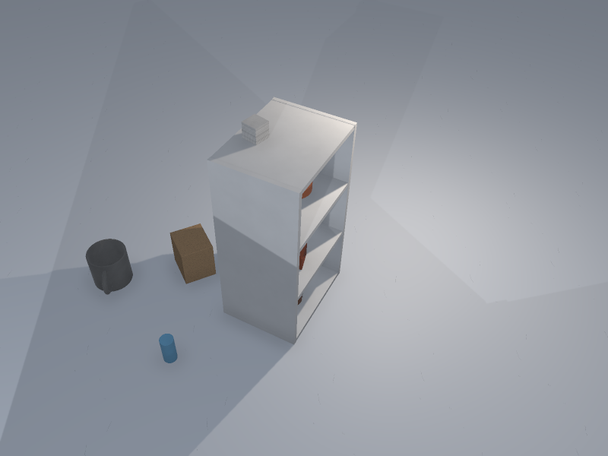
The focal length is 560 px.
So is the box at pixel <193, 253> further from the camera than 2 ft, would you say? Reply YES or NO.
YES
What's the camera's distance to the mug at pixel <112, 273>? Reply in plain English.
Approximately 4 ft.
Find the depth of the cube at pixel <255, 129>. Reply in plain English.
It's 3 ft away.
